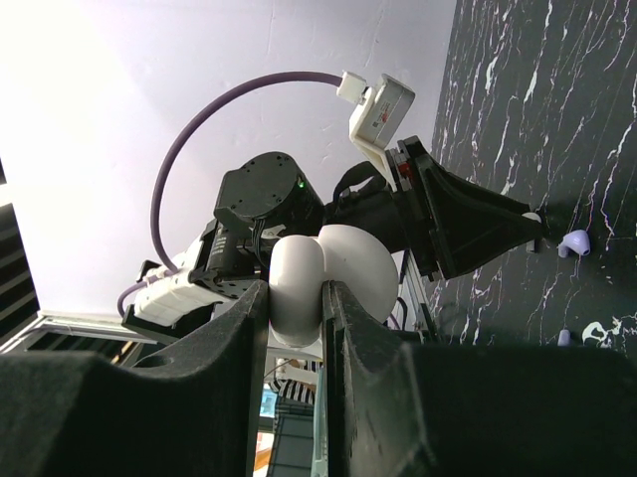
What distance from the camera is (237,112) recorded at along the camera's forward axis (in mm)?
782

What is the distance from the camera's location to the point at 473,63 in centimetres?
53.6

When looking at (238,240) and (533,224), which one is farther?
(238,240)

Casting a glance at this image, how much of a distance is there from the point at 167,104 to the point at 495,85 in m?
0.620

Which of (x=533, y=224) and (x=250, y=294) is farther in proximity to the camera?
(x=533, y=224)

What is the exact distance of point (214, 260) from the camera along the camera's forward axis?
13.63 inches

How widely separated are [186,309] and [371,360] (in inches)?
17.05

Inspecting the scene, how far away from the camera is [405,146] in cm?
30.4

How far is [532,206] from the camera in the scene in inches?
13.04

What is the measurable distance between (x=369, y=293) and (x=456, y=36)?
0.636 meters

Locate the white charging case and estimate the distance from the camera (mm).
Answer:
(309,279), 138 mm

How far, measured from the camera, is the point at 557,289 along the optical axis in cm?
28.1

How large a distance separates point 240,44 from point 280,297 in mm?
726

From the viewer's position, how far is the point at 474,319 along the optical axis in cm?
44.0

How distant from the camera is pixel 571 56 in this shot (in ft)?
0.962

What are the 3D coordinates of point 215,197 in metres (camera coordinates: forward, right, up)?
(0.858, -0.227, 0.099)

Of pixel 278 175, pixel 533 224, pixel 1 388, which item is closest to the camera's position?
pixel 1 388

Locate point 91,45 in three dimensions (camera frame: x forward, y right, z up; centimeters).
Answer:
(75.2, -44.4, 38.3)
